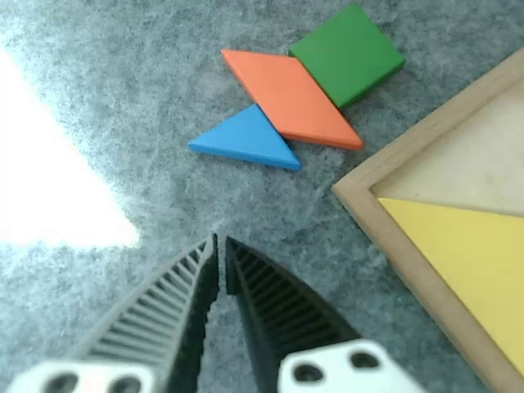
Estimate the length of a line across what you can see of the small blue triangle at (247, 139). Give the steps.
Physical span ~ 2.3 cm
Edges: (243, 161), (254, 104)
Apparent span = sqrt((254 - 243)**2 + (161 - 104)**2) = 58 px
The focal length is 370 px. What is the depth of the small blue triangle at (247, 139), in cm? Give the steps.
Depth = focal length * physical span / apparent span = 370 * 2.3 / 58 = 14.7 cm
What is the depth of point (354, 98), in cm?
14.2
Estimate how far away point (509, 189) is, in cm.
13.6
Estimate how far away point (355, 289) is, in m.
0.13
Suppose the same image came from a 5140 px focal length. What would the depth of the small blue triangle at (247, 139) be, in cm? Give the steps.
Depth = focal length * physical span / apparent span = 5140 * 2.3 / 58 = 203.8 cm
